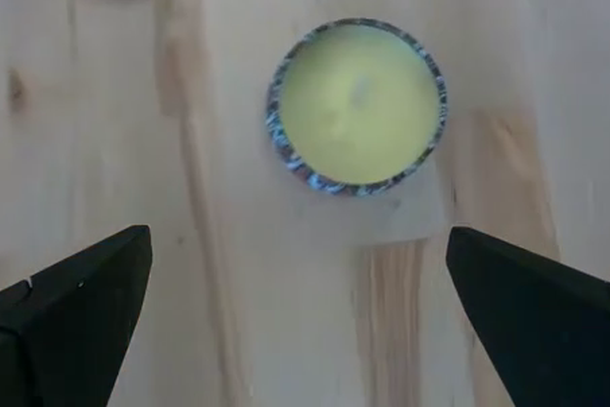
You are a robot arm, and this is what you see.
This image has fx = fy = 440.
What's the cream-filled low cup's width, in cm? Format: JSON Answer: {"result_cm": 6.3}
